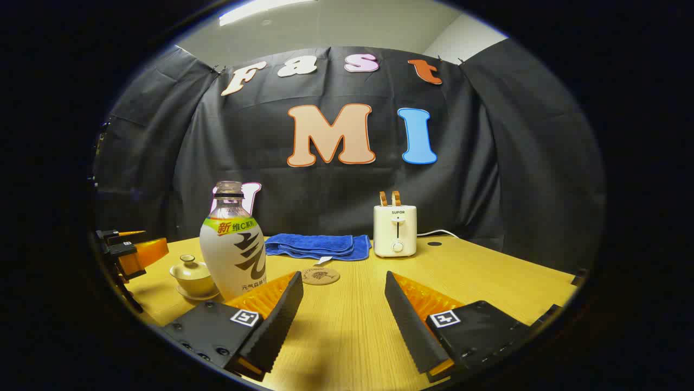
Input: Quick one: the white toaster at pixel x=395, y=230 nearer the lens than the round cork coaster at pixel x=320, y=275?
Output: No
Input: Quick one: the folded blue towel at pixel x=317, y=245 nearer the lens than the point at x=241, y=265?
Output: No
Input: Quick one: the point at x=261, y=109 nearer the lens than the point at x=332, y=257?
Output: No
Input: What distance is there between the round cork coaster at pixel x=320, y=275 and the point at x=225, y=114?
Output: Around 998 mm.
